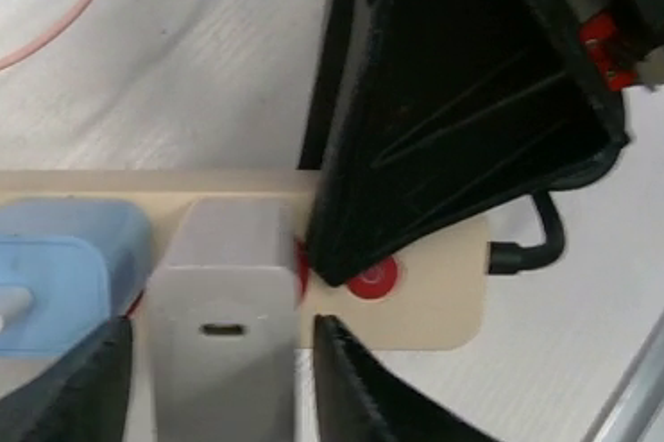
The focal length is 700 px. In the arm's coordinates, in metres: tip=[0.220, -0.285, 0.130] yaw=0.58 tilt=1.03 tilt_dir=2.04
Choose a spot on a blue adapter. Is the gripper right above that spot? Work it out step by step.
Blue adapter: pixel (77, 251)
Where the gripper would land: (223, 326)
Gap right in the image: about -0.031 m
Gap up in the image: about 0.015 m
Image right, in the arm's axes = (cos(yaw), sin(yaw)) = (cos(0.58), sin(0.58)) = (0.836, 0.548)
Image up, in the arm's axes = (-sin(yaw), cos(yaw)) = (-0.548, 0.836)
Move = gap right * image right + gap up * image up = -0.031 * (0.836, 0.548) + 0.015 * (-0.548, 0.836) = (-0.034, -0.004) m
New position = tip + move = (0.220, -0.285) + (-0.034, -0.004) = (0.186, -0.289) m
Distance to move = sqrt((-0.034)^2 + (-0.004)^2) = 0.034 m
Lined up (within 0.02 m)? 0.034 >= 0.02, so no
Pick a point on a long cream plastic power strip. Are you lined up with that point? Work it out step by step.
Long cream plastic power strip: pixel (432, 308)
Where the gripper would land: (223, 326)
Gap right in the image: about 0.061 m
Gap up in the image: about 0.005 m
Image right, in the arm's axes = (cos(yaw), sin(yaw)) = (cos(0.58), sin(0.58)) = (0.836, 0.548)
Image up, in the arm's axes = (-sin(yaw), cos(yaw)) = (-0.548, 0.836)
Move = gap right * image right + gap up * image up = 0.061 * (0.836, 0.548) + 0.005 * (-0.548, 0.836) = (0.048, 0.038) m
New position = tip + move = (0.220, -0.285) + (0.048, 0.038) = (0.268, -0.247) m
Distance to move = sqrt(0.048^2 + 0.038^2) = 0.061 m
Lined up (within 0.02 m)? 0.061 >= 0.02, so no
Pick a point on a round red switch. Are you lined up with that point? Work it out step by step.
Round red switch: pixel (376, 281)
Where the gripper would land: (223, 326)
Gap right in the image: about 0.044 m
Gap up in the image: about 0.013 m
Image right, in the arm's axes = (cos(yaw), sin(yaw)) = (cos(0.58), sin(0.58)) = (0.836, 0.548)
Image up, in the arm's axes = (-sin(yaw), cos(yaw)) = (-0.548, 0.836)
Move = gap right * image right + gap up * image up = 0.044 * (0.836, 0.548) + 0.013 * (-0.548, 0.836) = (0.030, 0.035) m
New position = tip + move = (0.220, -0.285) + (0.030, 0.035) = (0.250, -0.250) m
Distance to move = sqrt(0.030^2 + 0.035^2) = 0.046 m
Lined up (within 0.02 m)? 0.046 >= 0.02, so no
